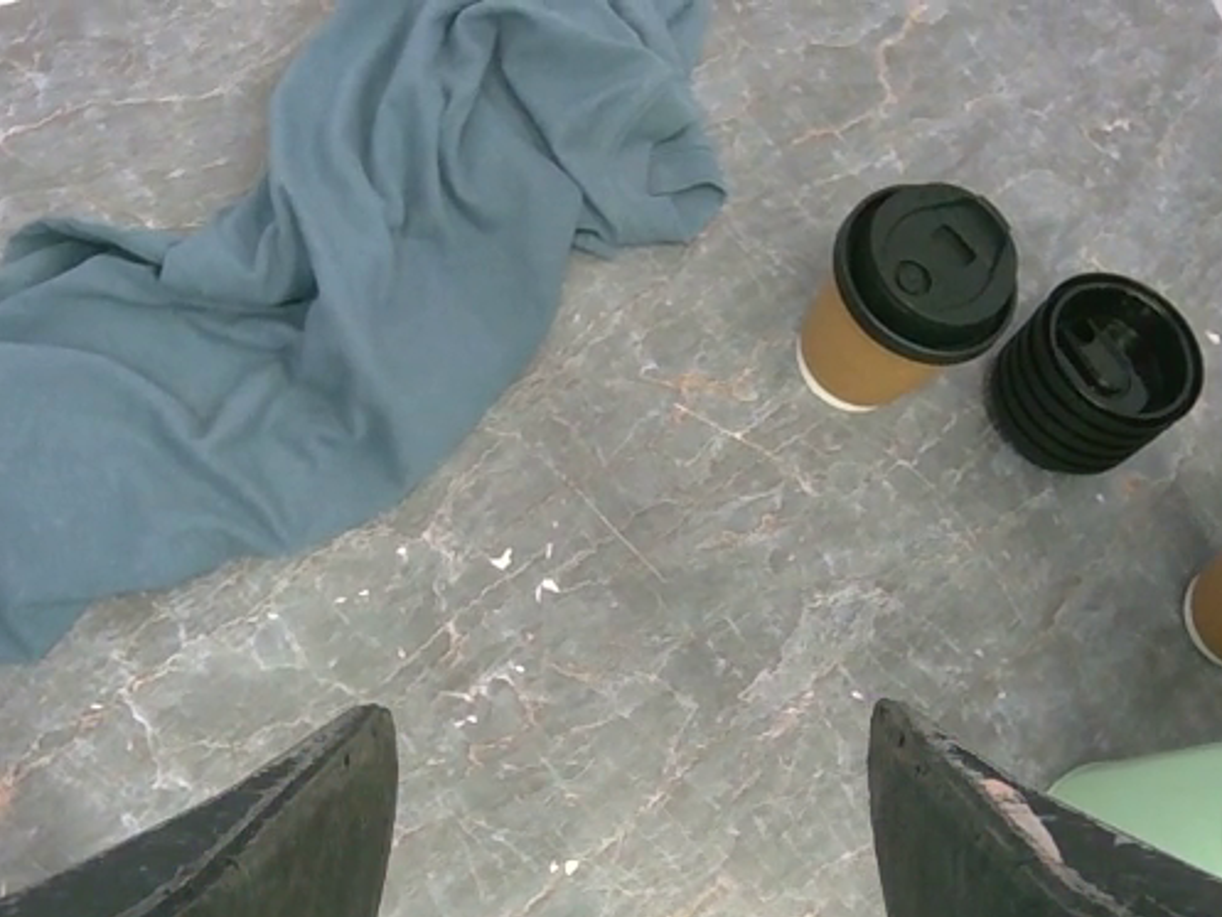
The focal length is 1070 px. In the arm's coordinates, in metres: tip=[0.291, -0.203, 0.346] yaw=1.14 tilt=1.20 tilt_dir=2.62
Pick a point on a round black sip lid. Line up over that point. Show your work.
Round black sip lid: pixel (925, 244)
Spot straight below the gripper: (471, 863)
Error right in the image ≈ 0.184 m
Error up in the image ≈ 0.262 m
Image right, in the arm's axes = (cos(yaw), sin(yaw)) = (cos(1.14), sin(1.14)) = (0.418, 0.909)
Image up, in the arm's axes = (-sin(yaw), cos(yaw)) = (-0.909, 0.418)
Move = error right × image right + error up × image up = 0.184 × (0.418, 0.909) + 0.262 × (-0.909, 0.418) = (-0.161, 0.277) m
Target = tip + move = (0.291, -0.203) + (-0.161, 0.277) = (0.130, 0.074) m
Distance to move = √((-0.161)² + 0.277²) = 0.320 m
Lined up before the move (within 0.02 m)? 0.320 ≥ 0.02, so no
